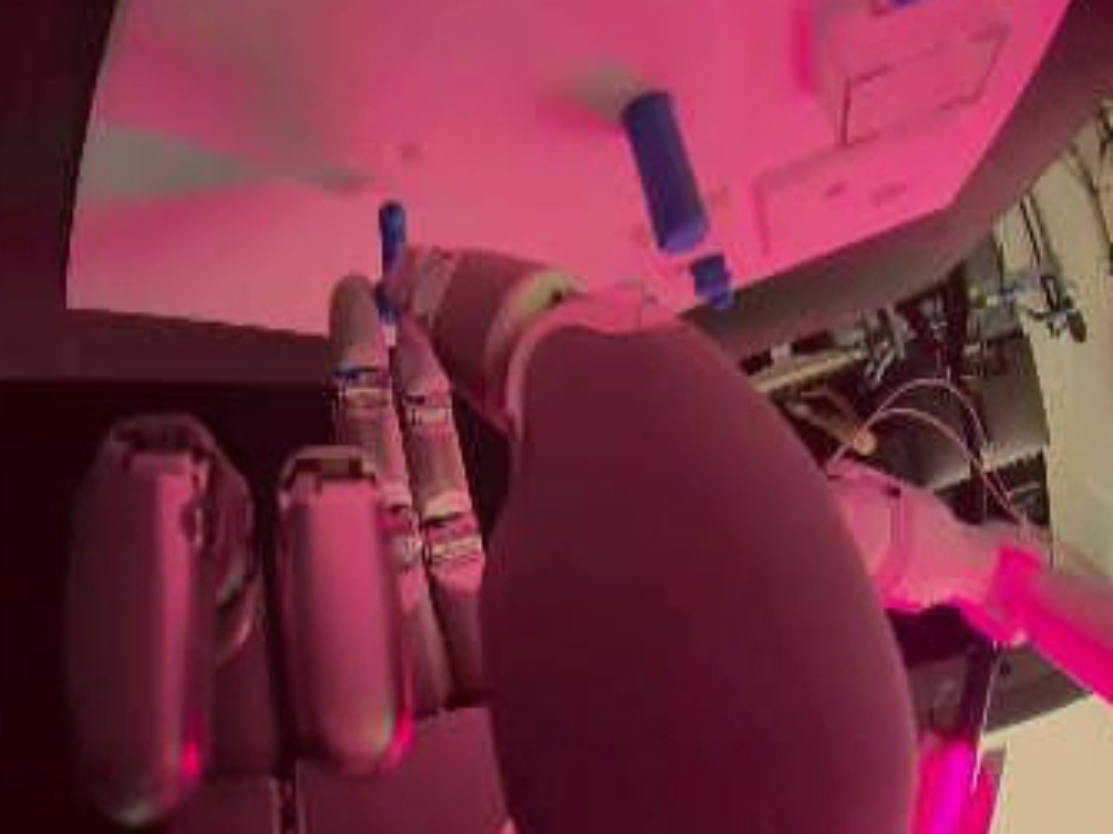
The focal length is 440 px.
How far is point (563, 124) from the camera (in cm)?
12.8
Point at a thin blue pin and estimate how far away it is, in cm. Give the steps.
Position in the image: (669, 191)
Opposite edges: (642, 98), (687, 250)
Size in the image = sqrt((687 - 642)^2 + (250 - 98)^2) = 159 px
Physical size: about 4.1 cm
Depth = focal length * physical size / size in the image = 440 * 4.1 / 159 = 11.3 cm
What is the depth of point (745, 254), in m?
0.262
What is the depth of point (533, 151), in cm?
13.7
